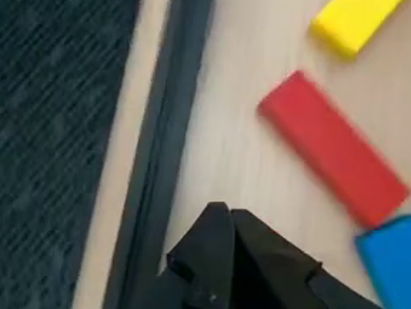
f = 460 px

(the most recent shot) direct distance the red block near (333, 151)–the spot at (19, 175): 37.5 centimetres
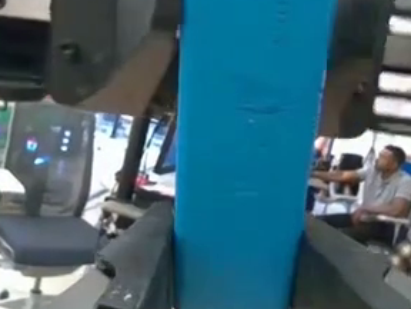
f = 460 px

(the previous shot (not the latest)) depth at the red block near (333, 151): 20.8 centimetres
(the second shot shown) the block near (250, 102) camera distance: 8.0 centimetres
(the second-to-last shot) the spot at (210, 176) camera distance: 21.7 centimetres
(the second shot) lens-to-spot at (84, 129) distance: 246.3 centimetres
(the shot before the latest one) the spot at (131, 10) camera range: 51.0 centimetres
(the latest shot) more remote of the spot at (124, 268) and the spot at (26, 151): the spot at (26, 151)
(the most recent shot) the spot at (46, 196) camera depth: 231.9 centimetres
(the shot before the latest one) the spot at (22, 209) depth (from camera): 47.8 centimetres
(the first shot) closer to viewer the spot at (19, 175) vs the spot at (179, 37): the spot at (179, 37)
